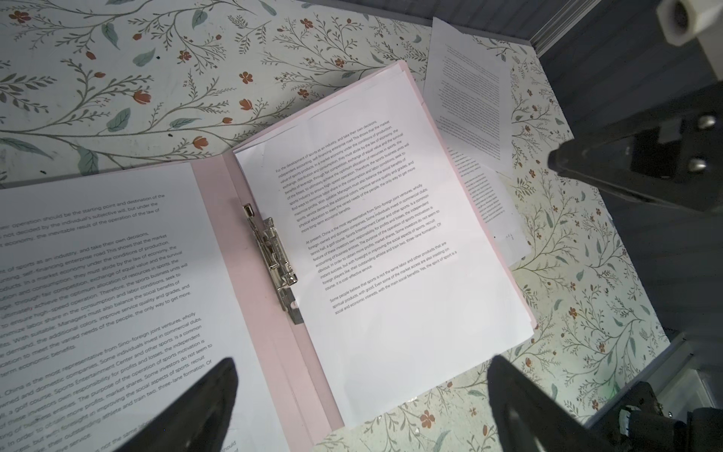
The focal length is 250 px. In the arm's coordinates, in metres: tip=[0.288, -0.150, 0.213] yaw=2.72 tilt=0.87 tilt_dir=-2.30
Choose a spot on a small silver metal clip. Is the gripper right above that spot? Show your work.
Small silver metal clip: at (267, 237)
Going straight down, the gripper lands at: (295, 342)
Gap right in the image ≈ -0.040 m
Gap up in the image ≈ 0.103 m
Image right, in the arm's axes = (cos(yaw), sin(yaw)) = (cos(2.72), sin(2.72)) = (-0.912, 0.409)
Image up, in the arm's axes = (-sin(yaw), cos(yaw)) = (-0.409, -0.912)
Move = gap right × image right + gap up × image up = -0.040 × (-0.912, 0.409) + 0.103 × (-0.409, -0.912) = (-0.006, -0.110) m
Target = tip + move = (0.288, -0.150) + (-0.006, -0.110) = (0.282, -0.260) m
Distance to move = √((-0.006)² + (-0.110)²) = 0.110 m
Lined up (within 0.02 m)? 0.110 ≥ 0.02, so no
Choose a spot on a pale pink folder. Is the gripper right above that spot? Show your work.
Pale pink folder: at (305, 403)
Going straight down, the gripper lands at: (295, 342)
Gap right in the image ≈ 0.015 m
Gap up in the image ≈ -0.053 m
Image right, in the arm's axes = (cos(yaw), sin(yaw)) = (cos(2.72), sin(2.72)) = (-0.912, 0.409)
Image up, in the arm's axes = (-sin(yaw), cos(yaw)) = (-0.409, -0.912)
Move = gap right × image right + gap up × image up = 0.015 × (-0.912, 0.409) + (-0.053) × (-0.409, -0.912) = (0.008, 0.054) m
Target = tip + move = (0.288, -0.150) + (0.008, 0.054) = (0.296, -0.096) m
Distance to move = √(0.008² + 0.054²) = 0.055 m
Lined up (within 0.02 m)? 0.055 ≥ 0.02, so no
